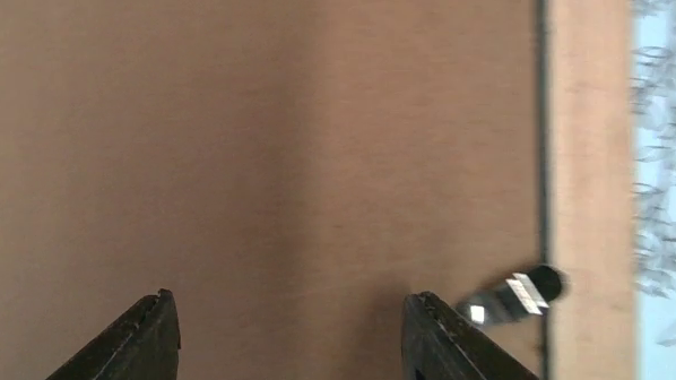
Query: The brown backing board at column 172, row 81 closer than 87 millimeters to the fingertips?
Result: Yes
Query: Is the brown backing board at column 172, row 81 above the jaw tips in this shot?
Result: Yes
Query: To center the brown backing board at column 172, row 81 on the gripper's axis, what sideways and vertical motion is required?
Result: Left 31 millimeters, then up 31 millimeters
